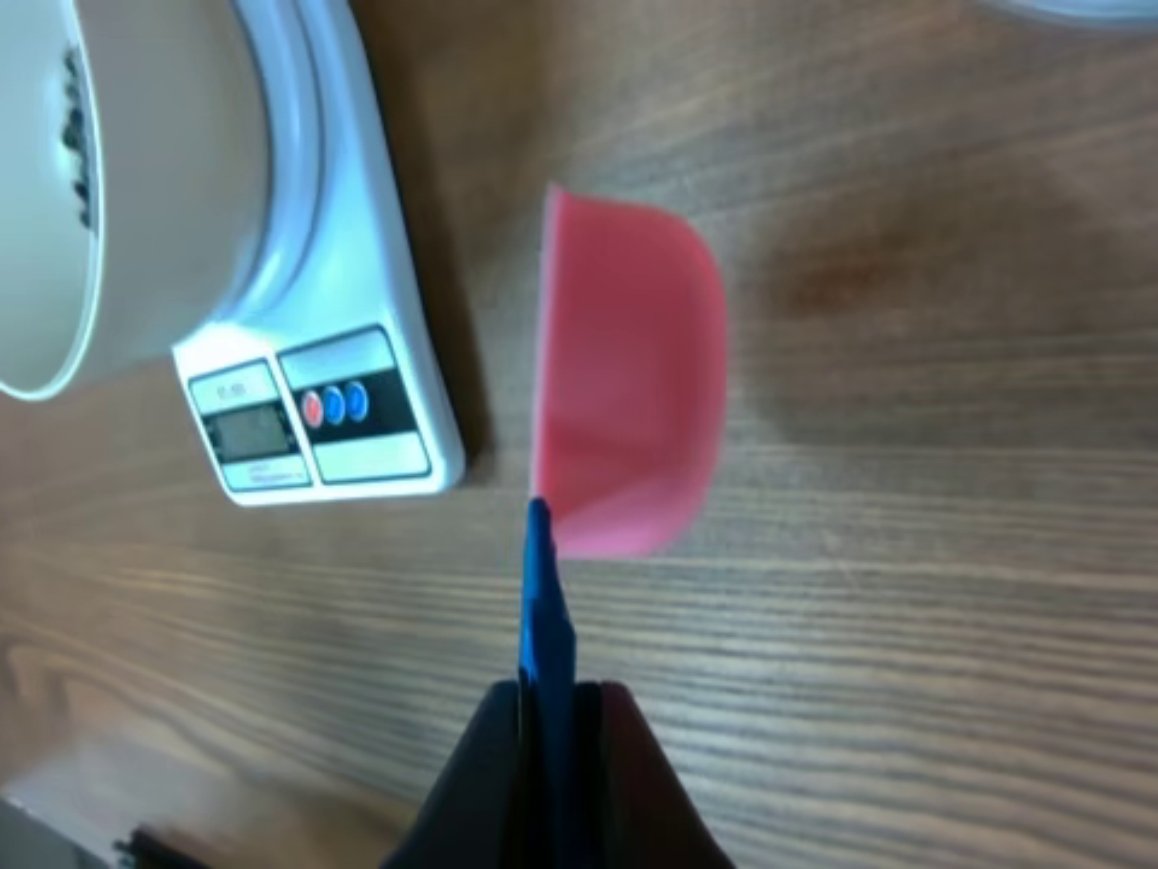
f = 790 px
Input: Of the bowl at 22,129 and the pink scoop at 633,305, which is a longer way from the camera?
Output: Looks like the bowl.
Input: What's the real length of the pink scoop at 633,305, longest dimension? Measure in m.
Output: About 0.063 m, I think.
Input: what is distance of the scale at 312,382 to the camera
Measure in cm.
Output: 29.6 cm, roughly.
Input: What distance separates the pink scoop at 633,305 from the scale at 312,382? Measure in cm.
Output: The distance is about 19.5 cm.
